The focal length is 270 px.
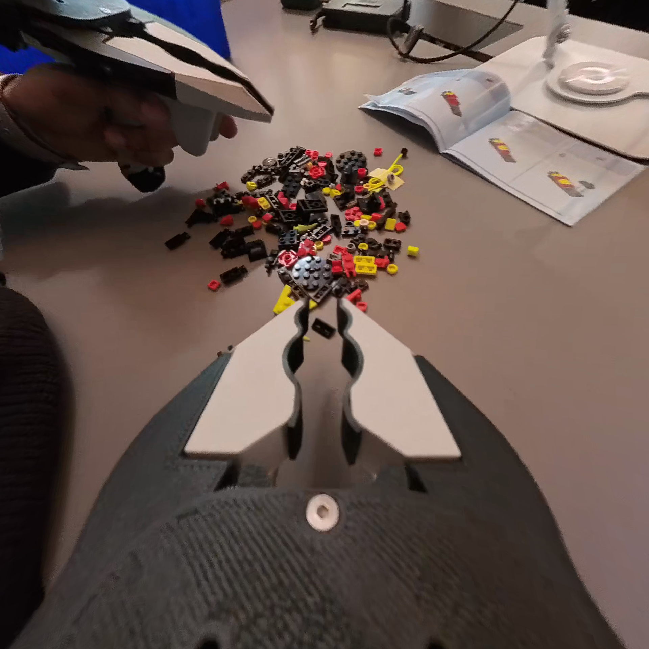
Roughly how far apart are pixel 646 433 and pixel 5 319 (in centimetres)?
39.4

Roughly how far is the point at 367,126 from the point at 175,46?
19.4cm

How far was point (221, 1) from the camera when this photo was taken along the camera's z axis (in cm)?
54.9

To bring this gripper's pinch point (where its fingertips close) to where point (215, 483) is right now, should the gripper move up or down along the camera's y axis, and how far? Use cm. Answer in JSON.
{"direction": "down", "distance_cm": 4.8}

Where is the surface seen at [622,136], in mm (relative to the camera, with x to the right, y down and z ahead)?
(277, -175, 253)

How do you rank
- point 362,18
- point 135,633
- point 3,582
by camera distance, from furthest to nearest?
point 362,18 → point 3,582 → point 135,633

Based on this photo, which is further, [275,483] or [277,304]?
[277,304]

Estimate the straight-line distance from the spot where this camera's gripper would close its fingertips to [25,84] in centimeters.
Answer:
26.7

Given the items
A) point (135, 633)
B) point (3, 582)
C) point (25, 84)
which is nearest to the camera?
point (135, 633)

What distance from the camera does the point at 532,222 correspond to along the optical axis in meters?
0.223

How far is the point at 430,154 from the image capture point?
275mm

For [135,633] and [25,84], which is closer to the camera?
[135,633]

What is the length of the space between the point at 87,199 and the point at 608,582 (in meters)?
0.490

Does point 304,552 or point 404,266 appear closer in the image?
point 304,552

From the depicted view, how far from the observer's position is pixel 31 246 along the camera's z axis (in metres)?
0.267

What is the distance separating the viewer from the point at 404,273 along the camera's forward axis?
0.212 metres

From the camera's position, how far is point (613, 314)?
0.181 metres

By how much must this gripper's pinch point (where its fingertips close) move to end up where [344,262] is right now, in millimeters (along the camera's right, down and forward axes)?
(16, -34, 62)

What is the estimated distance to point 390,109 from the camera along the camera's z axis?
0.293 m

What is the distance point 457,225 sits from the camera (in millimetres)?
229

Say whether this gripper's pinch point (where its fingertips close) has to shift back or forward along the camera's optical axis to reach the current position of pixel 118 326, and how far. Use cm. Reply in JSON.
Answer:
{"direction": "forward", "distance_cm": 6.2}

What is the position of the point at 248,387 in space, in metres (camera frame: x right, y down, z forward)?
(-0.023, 0.019, 0.081)

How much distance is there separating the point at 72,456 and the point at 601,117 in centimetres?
52.7

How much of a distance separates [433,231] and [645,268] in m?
0.147

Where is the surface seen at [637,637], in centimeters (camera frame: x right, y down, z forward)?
(13.3, 13.3, 11.6)

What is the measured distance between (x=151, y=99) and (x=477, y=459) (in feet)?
0.931

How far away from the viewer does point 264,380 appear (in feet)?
0.273
